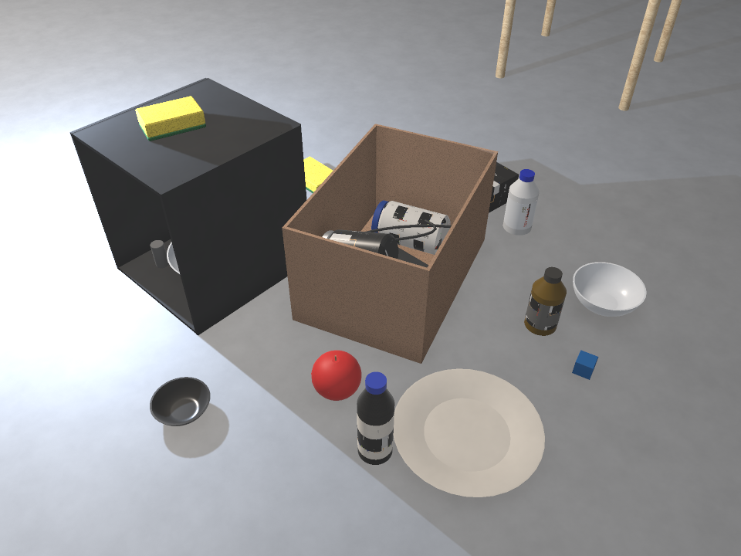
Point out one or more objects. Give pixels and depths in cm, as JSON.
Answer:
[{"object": "bottle", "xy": [375, 420], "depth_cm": 91.7}]

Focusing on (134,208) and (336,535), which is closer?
(336,535)

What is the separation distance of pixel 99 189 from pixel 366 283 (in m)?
0.542

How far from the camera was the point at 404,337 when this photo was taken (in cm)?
111.8

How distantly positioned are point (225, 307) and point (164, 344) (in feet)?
0.413

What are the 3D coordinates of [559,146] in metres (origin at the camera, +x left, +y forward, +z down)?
(-0.493, 1.686, -0.343)

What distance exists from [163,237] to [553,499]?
3.019 ft

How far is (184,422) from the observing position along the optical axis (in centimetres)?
104.6

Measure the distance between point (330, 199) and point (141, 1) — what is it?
67.66 inches

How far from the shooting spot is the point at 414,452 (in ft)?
3.268

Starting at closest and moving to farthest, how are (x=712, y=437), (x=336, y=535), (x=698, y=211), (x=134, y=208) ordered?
1. (x=336, y=535)
2. (x=712, y=437)
3. (x=134, y=208)
4. (x=698, y=211)

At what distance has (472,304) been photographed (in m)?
1.254

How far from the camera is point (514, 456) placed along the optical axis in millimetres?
997

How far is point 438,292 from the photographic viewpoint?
1.101m

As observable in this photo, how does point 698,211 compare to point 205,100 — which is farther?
point 698,211

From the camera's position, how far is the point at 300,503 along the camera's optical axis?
94.8cm

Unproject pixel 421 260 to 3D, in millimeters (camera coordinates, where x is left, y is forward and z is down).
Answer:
(-105, 1345, -36)

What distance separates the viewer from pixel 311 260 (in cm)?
109.4
